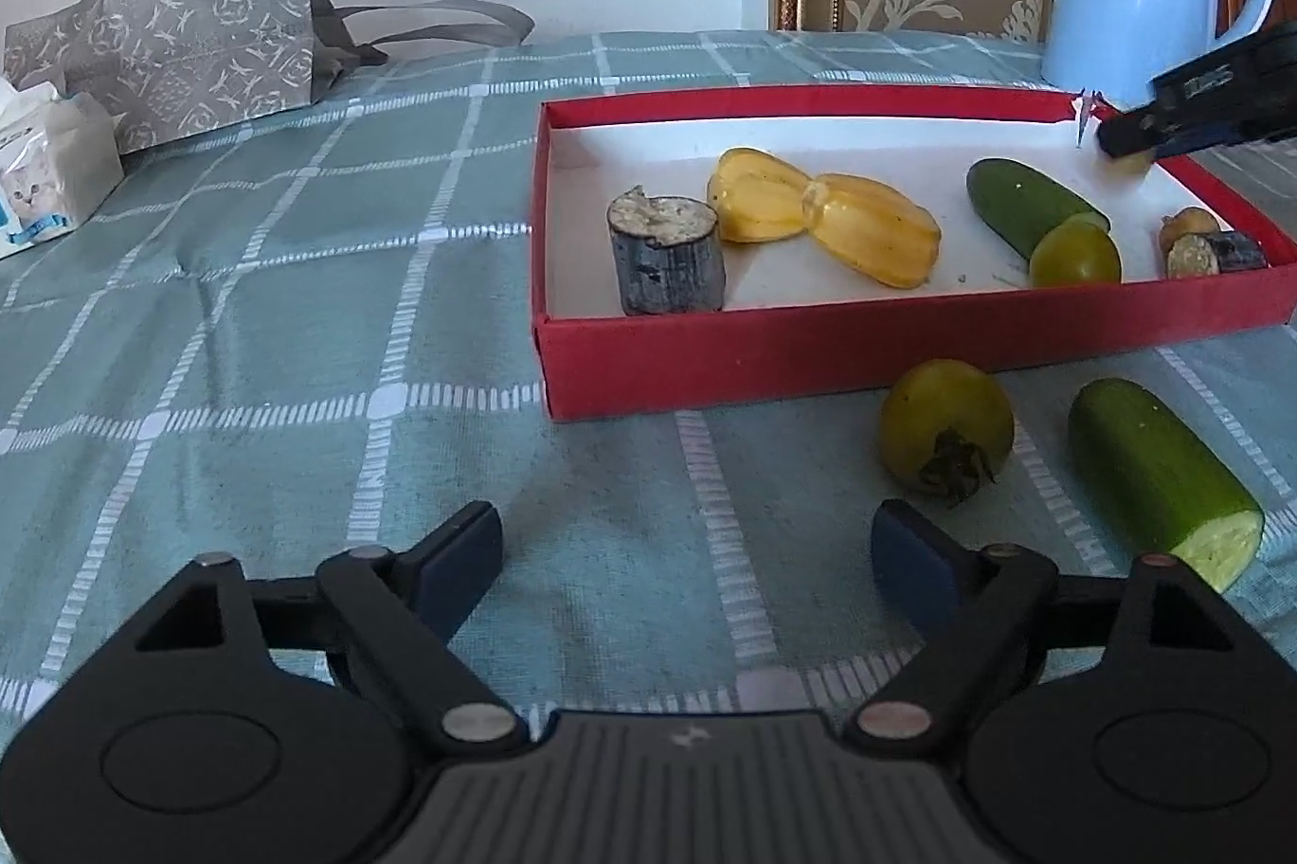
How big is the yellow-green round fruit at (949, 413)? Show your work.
Actual span ≈ 3.3 cm
Edge pixels: (930, 494), (962, 362)
Span in the image = sqrt((962 - 930)^2 + (494 - 362)^2) = 136 px
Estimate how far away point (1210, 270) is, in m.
0.216
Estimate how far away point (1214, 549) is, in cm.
12.1
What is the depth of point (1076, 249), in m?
0.219
